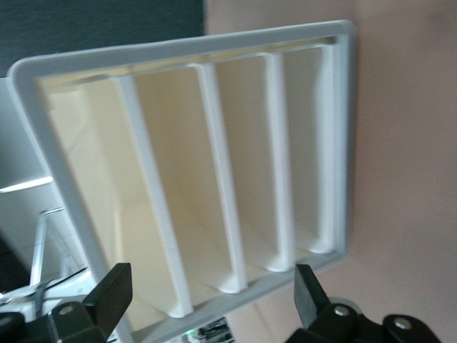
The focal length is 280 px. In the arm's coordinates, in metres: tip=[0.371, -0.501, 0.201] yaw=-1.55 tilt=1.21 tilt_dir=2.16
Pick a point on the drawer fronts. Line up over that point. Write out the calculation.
Drawer fronts: at (215, 179)
Where the gripper would land: (439, 186)
Offset right in the picture ≈ -0.113 m
Offset up in the picture ≈ -0.018 m, ignoring height (the point only appears above the landing spot because of the viewpoint)
Picture right, in the arm's axes = (cos(yaw), sin(yaw)) = (cos(-1.55), sin(-1.55)) = (0.021, -1.000)
Picture up, in the arm's axes = (-sin(yaw), cos(yaw)) = (1.000, 0.021)
Move = offset right × picture right + offset up × picture up = -0.113 × (0.021, -1.000) + (-0.018) × (1.000, 0.021) = (-0.020, 0.113) m
New position = tip + move = (0.371, -0.501) + (-0.020, 0.113) = (0.351, -0.388) m
Length of the move = √((-0.020)² + 0.113²) = 0.115 m
Lined up before the move (within 0.02 m)? 0.115 ≥ 0.02, so no
